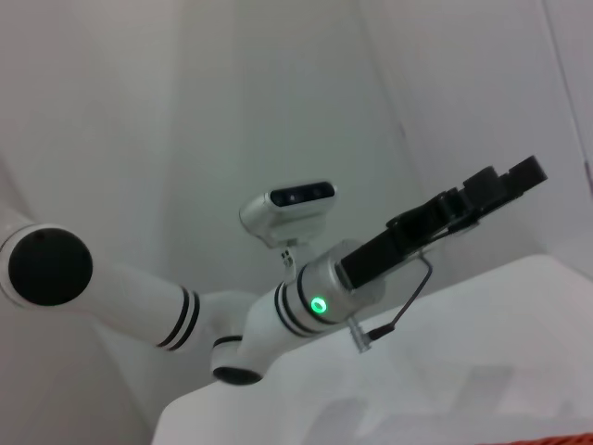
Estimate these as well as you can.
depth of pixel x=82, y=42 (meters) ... 0.983
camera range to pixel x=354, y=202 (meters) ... 1.101
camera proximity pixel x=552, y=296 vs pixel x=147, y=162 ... pixel x=552, y=296
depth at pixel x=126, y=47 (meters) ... 0.989
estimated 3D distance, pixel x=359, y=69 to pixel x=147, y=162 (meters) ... 0.428
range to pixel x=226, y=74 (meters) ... 1.009
